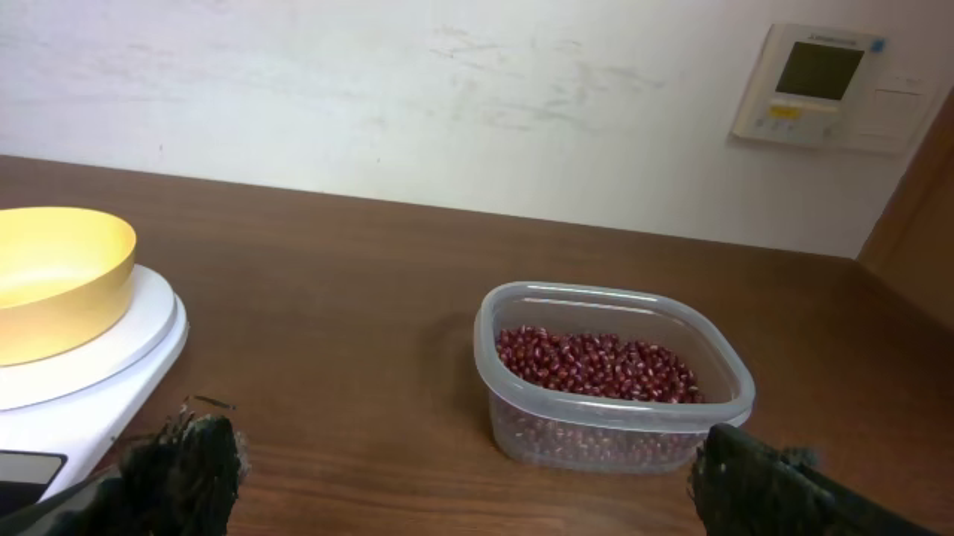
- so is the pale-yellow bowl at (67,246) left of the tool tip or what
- yes
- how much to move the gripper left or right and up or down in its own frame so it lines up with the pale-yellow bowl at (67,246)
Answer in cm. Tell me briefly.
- You'd move 27.4 cm left and 5.0 cm down.
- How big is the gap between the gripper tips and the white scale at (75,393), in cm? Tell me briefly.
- Looks like 28.2 cm.
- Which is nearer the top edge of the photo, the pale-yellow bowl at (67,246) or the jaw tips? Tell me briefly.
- The pale-yellow bowl at (67,246) is closer to the top edge than the jaw tips.
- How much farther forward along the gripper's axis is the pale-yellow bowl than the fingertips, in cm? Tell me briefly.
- Estimated 22.5 cm.
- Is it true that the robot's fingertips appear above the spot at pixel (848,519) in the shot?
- Yes.
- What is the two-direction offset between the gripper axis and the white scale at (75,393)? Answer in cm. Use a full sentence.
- It's 22.2 cm left and 10.3 cm down in the gripper's frame.
